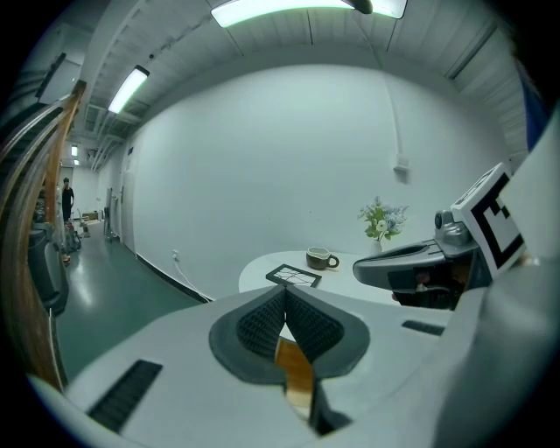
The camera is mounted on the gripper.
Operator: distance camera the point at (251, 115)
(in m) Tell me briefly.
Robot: From the viewpoint of this photo, the point at (251, 115) is 0.796 m away.
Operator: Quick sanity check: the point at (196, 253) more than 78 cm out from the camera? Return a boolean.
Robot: true
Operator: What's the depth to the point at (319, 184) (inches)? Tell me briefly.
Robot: The camera is separated from the point at (319, 184) by 28.7 in.
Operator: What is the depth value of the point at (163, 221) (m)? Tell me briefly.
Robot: The distance between the lens and the point at (163, 221) is 1.099 m.
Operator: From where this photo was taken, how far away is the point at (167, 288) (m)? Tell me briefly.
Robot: Looking through the camera, the point at (167, 288) is about 1.083 m away.
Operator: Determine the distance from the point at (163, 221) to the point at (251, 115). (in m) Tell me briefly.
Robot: The point at (251, 115) lies at a distance from the point at (163, 221) of about 1.316 m.
